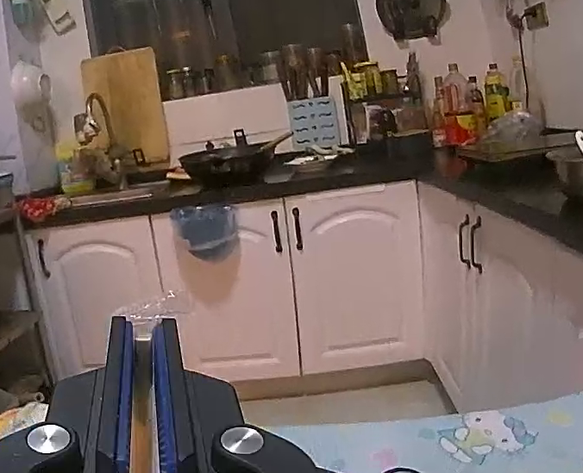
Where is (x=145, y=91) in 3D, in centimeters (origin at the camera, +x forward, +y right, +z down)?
(198.6, -56.5, -57.6)

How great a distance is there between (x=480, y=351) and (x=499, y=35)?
1.275m

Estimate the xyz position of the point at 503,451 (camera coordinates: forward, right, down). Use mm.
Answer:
(493, 234, 220)

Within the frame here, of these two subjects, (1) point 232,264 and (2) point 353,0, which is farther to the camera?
(2) point 353,0

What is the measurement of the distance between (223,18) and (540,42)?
1.279 metres

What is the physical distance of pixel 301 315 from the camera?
5.398 ft

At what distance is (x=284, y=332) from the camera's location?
1.659 m

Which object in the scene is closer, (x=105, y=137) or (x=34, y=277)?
(x=34, y=277)

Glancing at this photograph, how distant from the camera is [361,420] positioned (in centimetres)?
153.0

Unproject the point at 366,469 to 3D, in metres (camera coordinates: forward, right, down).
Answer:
(0.503, 0.089, 0.235)

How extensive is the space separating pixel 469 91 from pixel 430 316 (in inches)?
29.62

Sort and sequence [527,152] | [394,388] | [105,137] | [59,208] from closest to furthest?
[527,152], [59,208], [394,388], [105,137]

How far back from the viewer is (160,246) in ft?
5.169

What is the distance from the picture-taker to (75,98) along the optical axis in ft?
6.581

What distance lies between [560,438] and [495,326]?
1.954 ft

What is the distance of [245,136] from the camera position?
6.734 feet

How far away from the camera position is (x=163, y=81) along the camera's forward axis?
2073 mm

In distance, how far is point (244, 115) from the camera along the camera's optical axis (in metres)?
2.051

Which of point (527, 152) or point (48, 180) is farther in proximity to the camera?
point (48, 180)

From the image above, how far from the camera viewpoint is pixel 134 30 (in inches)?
82.95

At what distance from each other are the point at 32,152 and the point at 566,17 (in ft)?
6.439

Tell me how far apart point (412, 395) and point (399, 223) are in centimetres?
54.5

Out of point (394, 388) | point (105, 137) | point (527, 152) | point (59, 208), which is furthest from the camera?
point (105, 137)
